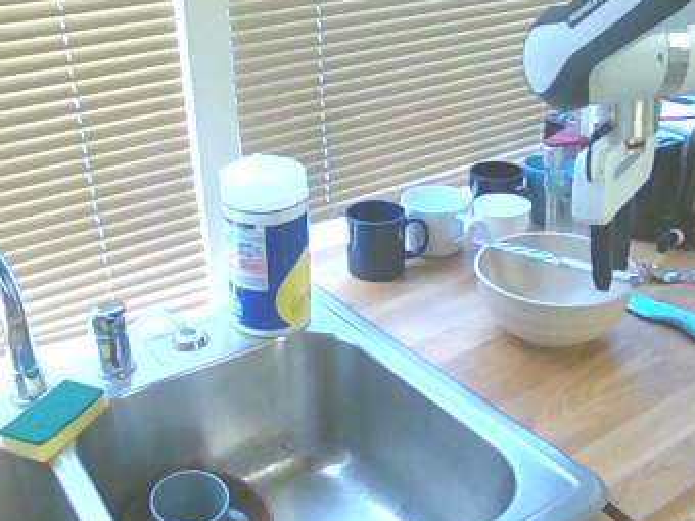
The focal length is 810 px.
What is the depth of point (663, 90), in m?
0.750
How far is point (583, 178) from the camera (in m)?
0.822
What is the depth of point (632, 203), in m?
0.935
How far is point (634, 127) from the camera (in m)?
0.840
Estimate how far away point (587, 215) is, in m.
0.827
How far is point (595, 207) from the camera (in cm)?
82.0
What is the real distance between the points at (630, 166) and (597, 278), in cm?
12.9
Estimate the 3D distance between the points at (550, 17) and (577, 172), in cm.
17.3
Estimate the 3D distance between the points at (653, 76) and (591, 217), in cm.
15.9
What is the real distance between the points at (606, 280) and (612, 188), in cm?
11.9
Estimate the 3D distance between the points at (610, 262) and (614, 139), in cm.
13.4
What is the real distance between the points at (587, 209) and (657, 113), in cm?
13.2
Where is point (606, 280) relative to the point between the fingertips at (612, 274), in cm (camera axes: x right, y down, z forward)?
-2.3, 0.4, -4.1
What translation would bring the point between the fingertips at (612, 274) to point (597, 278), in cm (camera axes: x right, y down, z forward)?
-3.0, 0.2, -3.6
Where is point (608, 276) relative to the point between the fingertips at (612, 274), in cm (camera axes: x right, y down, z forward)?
-2.2, -0.1, -4.5
